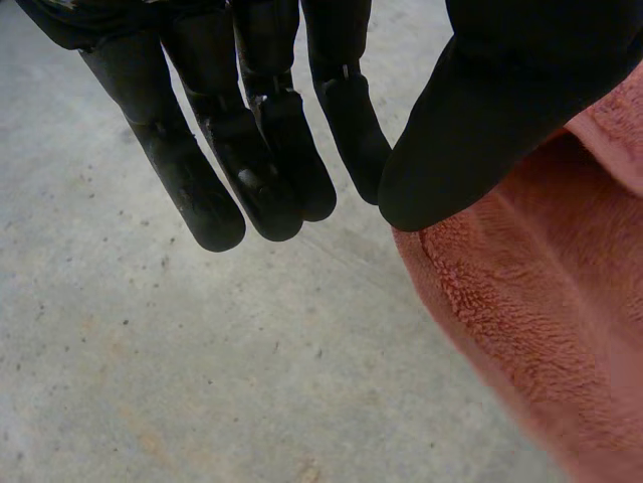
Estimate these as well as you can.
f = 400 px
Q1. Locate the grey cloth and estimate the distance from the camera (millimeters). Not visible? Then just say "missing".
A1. missing

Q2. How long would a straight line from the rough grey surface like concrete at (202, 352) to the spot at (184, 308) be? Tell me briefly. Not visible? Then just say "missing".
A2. Approximately 74 millimetres.

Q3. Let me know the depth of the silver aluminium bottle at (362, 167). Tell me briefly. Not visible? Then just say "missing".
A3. missing

